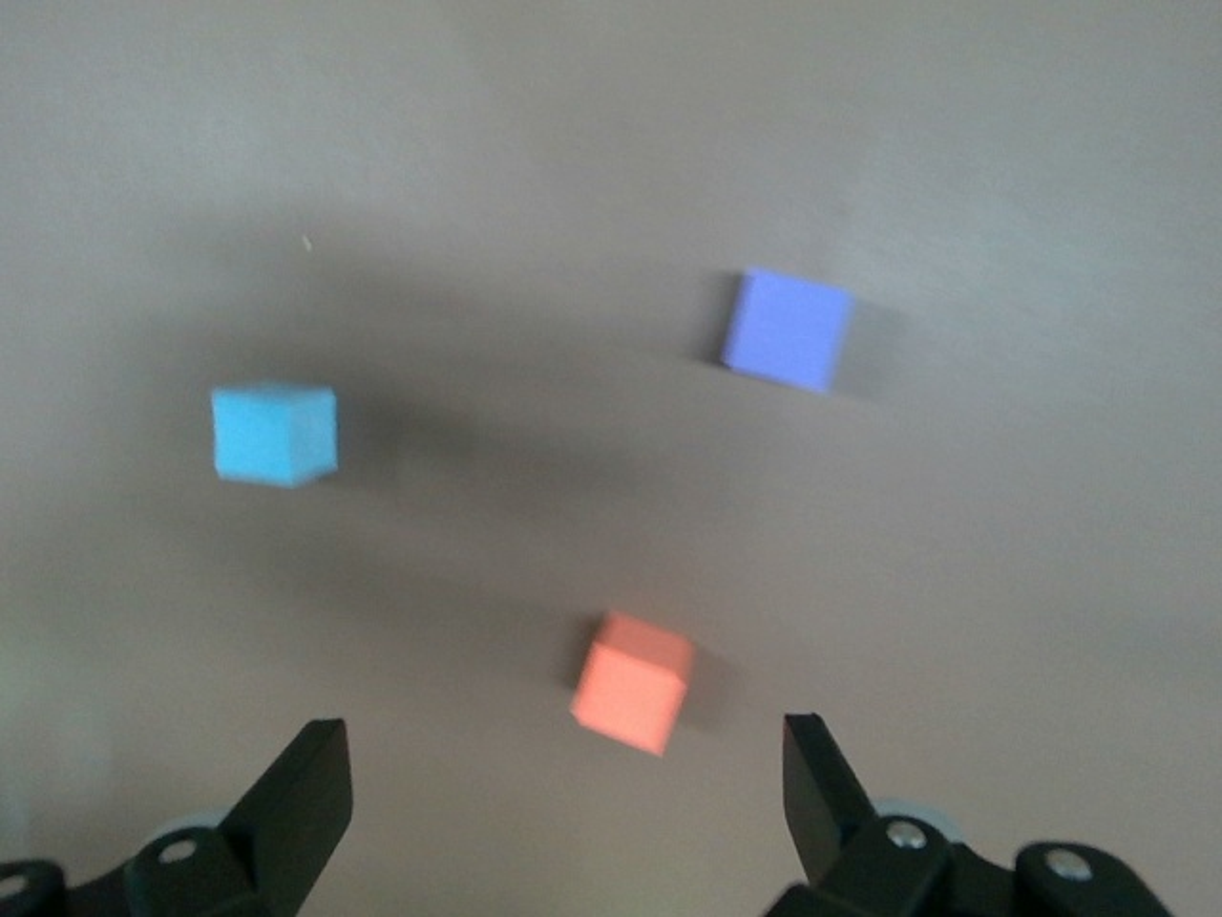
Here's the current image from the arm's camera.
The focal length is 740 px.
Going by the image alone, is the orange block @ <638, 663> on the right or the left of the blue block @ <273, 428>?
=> right
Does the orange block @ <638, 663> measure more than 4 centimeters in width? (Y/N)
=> Y
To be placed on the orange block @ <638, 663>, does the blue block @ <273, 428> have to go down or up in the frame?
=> down
